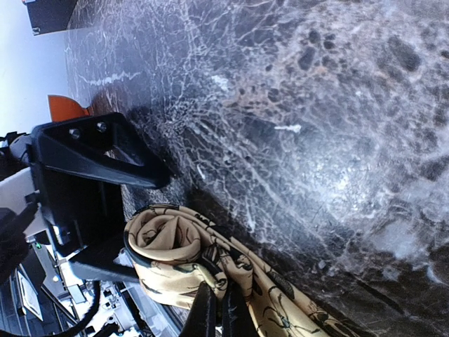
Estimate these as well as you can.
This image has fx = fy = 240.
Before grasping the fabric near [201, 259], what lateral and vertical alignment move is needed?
Left by 7 mm, then up by 18 mm
